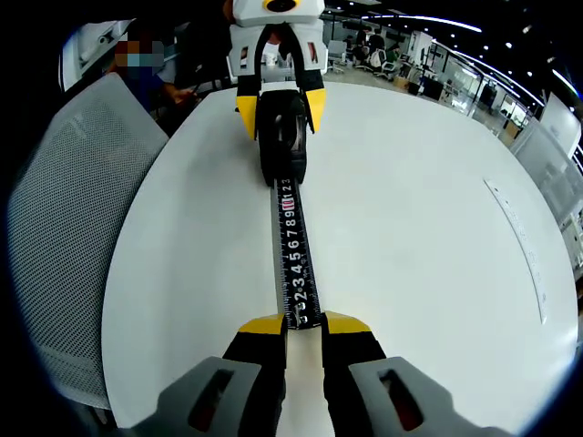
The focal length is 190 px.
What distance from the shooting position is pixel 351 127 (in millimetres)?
278

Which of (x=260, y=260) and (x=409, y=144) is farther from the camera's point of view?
(x=409, y=144)

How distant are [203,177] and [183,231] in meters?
0.076

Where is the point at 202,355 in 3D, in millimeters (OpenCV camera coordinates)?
(-71, 97, 105)

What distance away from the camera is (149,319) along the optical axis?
0.373 ft

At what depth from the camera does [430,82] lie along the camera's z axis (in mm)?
2700

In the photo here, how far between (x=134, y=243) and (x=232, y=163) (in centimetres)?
15.3

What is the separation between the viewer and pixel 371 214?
0.179 meters

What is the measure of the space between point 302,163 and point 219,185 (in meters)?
0.097

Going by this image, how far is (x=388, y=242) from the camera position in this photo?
0.528ft

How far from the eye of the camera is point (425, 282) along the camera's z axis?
0.138 metres

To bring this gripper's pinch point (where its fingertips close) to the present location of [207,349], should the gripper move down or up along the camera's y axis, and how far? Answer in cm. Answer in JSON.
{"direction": "down", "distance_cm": 3.0}

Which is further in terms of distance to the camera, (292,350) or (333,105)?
(333,105)

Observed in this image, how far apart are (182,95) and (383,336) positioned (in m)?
1.109

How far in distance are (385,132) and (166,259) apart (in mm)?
354

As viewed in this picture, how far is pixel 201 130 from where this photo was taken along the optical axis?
281 mm

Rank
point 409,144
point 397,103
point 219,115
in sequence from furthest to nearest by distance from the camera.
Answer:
point 397,103, point 219,115, point 409,144

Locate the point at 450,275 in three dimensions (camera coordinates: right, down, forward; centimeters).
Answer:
(14.6, 5.0, 14.0)

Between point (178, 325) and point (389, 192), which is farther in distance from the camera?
point (389, 192)

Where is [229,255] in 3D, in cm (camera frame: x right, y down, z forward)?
(-5.8, 2.6, 15.2)

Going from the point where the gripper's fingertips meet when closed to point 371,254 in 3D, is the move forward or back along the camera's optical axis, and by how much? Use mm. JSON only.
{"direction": "forward", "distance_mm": 29}

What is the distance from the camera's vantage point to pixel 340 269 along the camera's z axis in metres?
0.147

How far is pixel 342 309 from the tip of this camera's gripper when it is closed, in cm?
2.8

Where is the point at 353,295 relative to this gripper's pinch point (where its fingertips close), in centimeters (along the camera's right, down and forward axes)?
(3.7, -0.8, 1.0)

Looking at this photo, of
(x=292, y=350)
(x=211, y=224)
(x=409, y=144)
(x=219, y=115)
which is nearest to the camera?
(x=292, y=350)

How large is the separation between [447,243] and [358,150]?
6.41 inches

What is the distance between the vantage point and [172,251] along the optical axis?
152 millimetres
